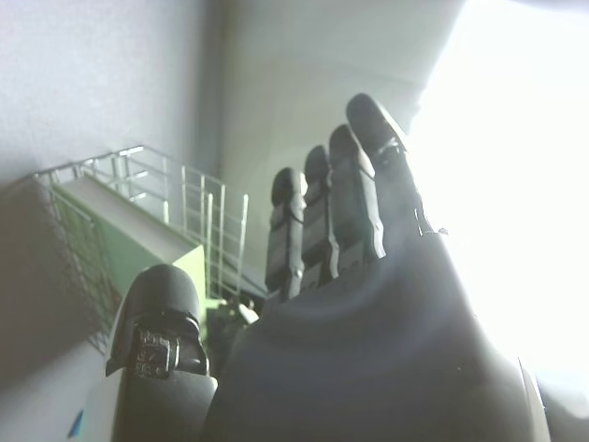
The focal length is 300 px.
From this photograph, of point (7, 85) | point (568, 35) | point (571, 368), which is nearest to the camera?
point (7, 85)

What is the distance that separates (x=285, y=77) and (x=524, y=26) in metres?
0.285

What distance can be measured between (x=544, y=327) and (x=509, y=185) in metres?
0.307

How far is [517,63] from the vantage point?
1.101 ft

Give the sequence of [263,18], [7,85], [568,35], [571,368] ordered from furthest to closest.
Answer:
[571,368], [263,18], [568,35], [7,85]

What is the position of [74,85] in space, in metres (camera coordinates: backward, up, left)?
(-0.274, 0.118, 0.191)

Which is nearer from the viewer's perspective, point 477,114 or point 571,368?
point 477,114

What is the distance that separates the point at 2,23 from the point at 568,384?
0.926 metres

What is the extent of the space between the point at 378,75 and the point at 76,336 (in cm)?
51.1

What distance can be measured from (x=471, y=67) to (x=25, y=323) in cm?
57.4

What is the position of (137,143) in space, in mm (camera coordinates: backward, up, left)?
(-355, 87, 176)

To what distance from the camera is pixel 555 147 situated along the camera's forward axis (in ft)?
1.185

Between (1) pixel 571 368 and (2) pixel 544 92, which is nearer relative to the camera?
(2) pixel 544 92

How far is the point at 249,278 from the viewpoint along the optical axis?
0.639m

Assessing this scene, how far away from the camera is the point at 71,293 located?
14.18 inches

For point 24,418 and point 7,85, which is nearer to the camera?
point 7,85

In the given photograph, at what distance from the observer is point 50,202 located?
0.300 metres

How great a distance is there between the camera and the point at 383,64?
383 millimetres

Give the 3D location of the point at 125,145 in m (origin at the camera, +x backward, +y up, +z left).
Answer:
(-0.343, 0.082, 0.184)

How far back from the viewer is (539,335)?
1.718ft

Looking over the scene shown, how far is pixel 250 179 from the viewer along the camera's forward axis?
0.522 metres

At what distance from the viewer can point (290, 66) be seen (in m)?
0.418

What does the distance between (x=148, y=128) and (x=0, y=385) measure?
32.0cm
